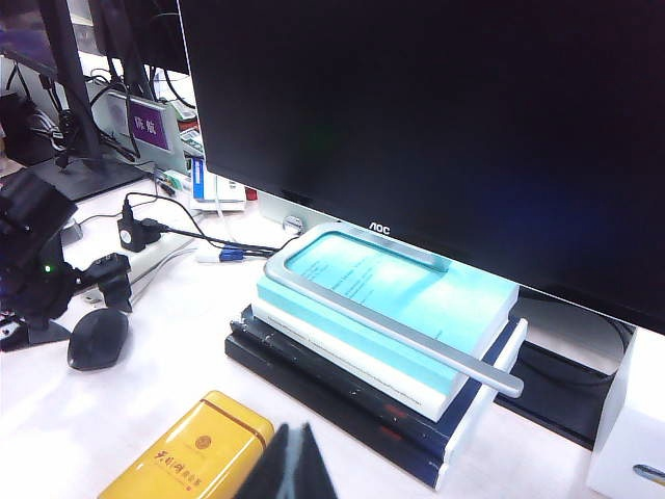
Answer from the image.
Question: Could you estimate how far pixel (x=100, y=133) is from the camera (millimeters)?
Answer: approx. 1040 millimeters

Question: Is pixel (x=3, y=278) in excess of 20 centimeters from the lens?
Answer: yes

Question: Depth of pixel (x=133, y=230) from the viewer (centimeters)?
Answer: approx. 71.4 centimeters

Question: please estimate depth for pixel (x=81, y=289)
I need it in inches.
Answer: approx. 20.7 inches

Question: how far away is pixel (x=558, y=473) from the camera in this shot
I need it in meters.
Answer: approx. 0.467 meters

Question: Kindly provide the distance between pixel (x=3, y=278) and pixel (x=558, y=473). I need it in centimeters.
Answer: approx. 55.5 centimeters

